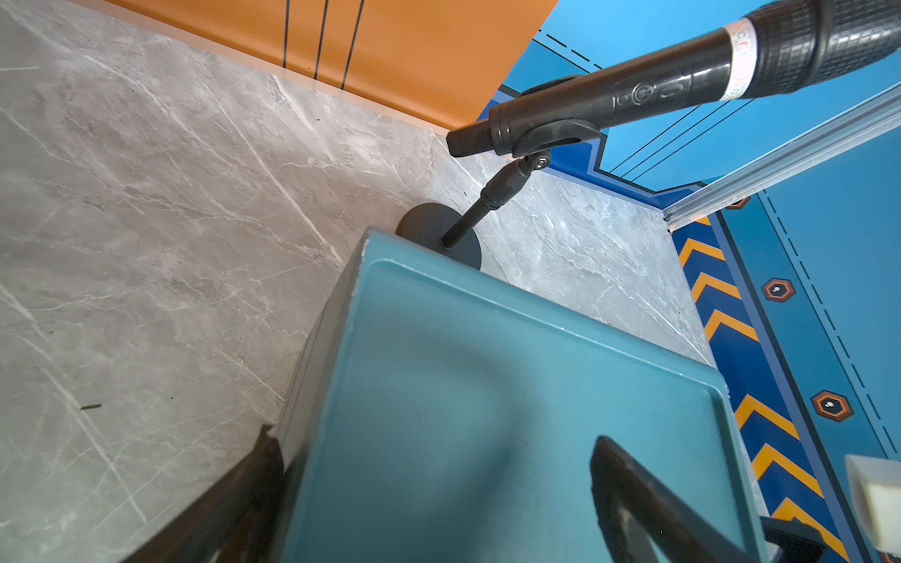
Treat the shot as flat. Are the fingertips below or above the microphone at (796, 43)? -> Below
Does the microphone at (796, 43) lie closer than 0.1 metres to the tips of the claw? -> No
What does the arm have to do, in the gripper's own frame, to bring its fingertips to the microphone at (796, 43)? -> Right by 0.173 metres, up by 0.114 metres and forward by 0.122 metres
